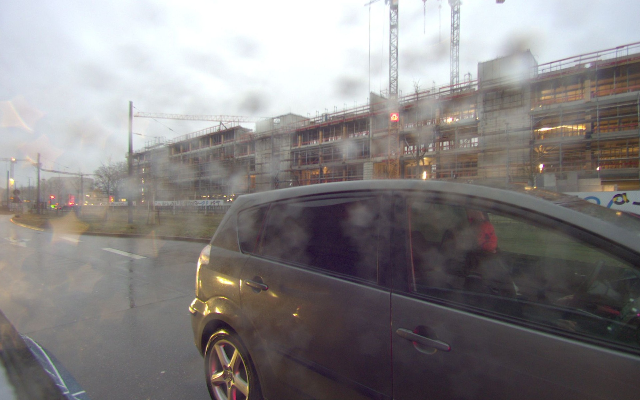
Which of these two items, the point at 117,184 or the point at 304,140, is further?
the point at 304,140

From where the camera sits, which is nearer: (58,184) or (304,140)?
(58,184)

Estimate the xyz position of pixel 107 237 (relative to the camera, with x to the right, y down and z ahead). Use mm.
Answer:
(-9091, 1641, 14548)

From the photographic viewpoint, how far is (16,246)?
38.9 ft

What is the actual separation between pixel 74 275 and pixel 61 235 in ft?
37.1

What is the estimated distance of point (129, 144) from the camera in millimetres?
27118

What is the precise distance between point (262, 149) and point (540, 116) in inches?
1981

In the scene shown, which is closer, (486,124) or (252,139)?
(486,124)

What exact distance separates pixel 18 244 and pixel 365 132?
58838 millimetres

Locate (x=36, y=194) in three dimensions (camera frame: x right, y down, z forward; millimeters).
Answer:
(-45062, -689, 53840)

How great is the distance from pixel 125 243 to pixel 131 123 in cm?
1874

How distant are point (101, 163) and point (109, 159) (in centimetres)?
71

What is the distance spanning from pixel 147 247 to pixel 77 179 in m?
33.7

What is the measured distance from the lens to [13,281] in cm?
647

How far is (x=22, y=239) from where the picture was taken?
46.3 ft

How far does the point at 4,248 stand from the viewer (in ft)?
37.4

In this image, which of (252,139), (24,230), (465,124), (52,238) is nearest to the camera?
(52,238)

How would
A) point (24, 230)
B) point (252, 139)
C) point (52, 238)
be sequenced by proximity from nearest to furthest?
point (52, 238) → point (24, 230) → point (252, 139)

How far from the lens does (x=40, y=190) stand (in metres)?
53.9

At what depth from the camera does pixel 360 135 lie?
55013mm

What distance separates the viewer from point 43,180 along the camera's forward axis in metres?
50.5

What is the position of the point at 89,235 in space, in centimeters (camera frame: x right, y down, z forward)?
(-1045, 164, 1541)

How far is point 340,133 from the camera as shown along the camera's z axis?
209 feet
